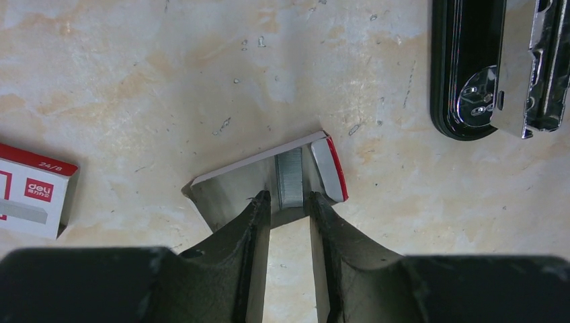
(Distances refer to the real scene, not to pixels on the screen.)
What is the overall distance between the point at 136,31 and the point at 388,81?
10.6 centimetres

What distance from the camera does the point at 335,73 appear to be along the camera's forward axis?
127 mm

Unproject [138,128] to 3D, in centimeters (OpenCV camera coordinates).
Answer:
(-6.7, -1.5, 12.9)

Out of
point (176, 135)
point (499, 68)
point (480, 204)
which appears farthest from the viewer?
point (480, 204)

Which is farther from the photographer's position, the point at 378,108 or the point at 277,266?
the point at 277,266

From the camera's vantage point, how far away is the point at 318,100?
0.13 m

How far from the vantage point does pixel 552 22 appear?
0.315 ft

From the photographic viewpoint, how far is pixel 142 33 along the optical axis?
111 millimetres

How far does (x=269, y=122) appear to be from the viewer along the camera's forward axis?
0.13m

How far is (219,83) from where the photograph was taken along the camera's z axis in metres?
0.12

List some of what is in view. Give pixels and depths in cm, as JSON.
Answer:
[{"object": "opened grey box tray", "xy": [232, 191], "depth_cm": 14.5}, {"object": "staples", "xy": [290, 176], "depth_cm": 14.5}, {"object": "small red-and-white staple box", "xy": [33, 198], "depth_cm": 12.6}]

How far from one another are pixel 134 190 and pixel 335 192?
0.330 feet

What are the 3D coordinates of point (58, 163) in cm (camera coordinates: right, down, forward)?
(-10.3, 0.1, 12.8)

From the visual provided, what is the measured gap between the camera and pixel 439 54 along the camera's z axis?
12.3cm

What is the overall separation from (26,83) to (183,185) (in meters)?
0.07

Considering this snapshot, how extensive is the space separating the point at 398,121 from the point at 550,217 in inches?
5.45

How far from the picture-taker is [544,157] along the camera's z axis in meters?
0.16

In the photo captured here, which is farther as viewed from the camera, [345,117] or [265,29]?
[345,117]
